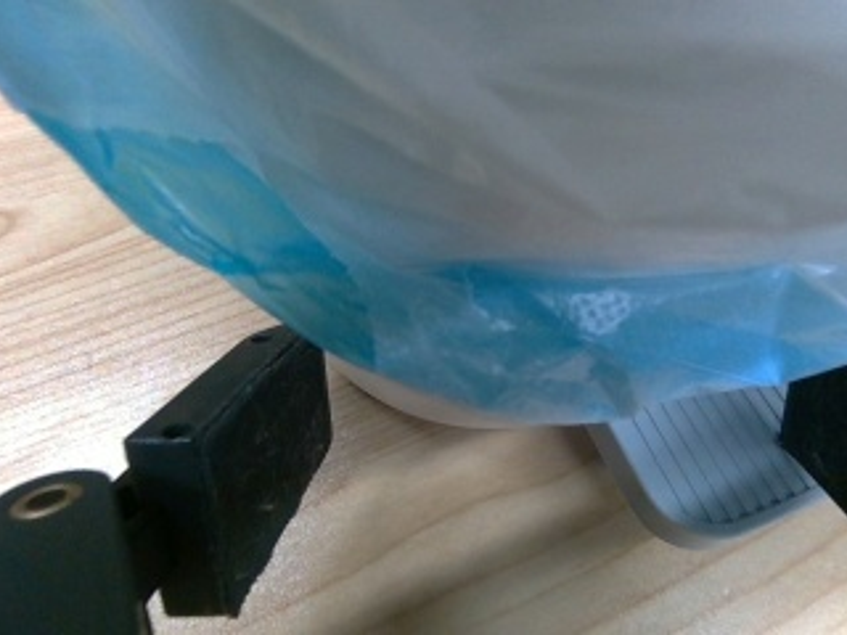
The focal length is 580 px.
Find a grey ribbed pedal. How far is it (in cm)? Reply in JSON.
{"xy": [710, 459], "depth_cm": 9.3}
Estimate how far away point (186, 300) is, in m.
0.133
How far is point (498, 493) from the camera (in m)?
0.119
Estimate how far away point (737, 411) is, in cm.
9.8
